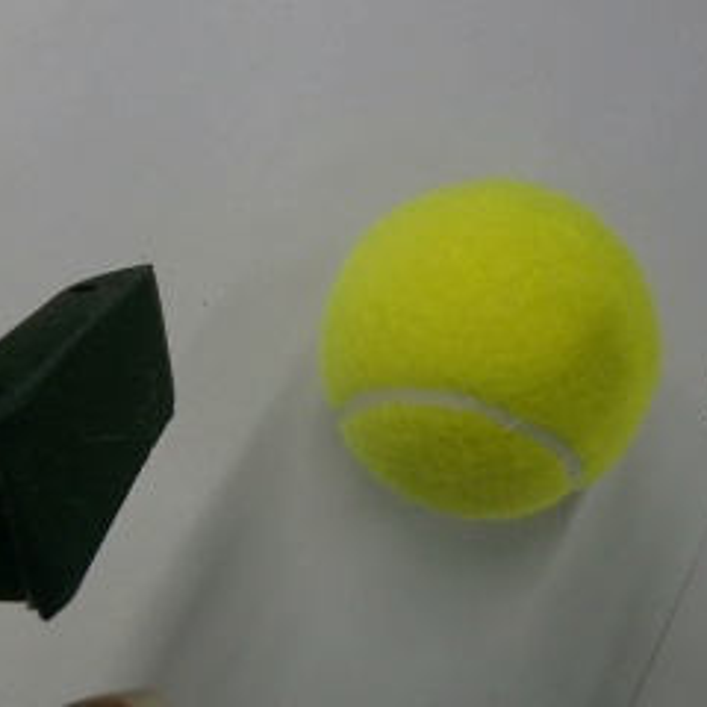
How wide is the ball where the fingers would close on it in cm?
5.8 cm
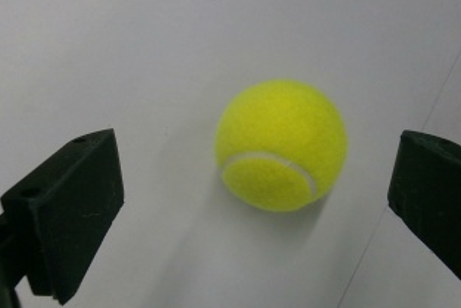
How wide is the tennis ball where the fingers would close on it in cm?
6.1 cm
